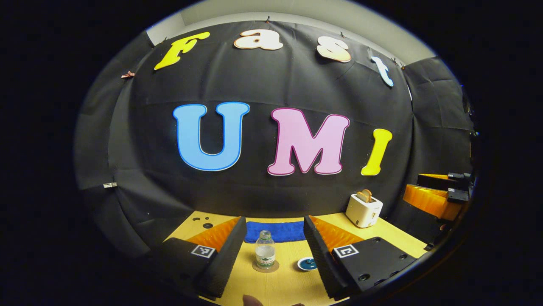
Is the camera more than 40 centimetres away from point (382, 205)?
Yes
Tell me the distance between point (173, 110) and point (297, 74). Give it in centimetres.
~57.5 centimetres
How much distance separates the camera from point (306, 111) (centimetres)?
53.0 centimetres, roughly.
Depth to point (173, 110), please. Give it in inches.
18.0 inches or so.
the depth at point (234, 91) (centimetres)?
It's about 48.0 centimetres away.
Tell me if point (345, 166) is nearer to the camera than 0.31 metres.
No
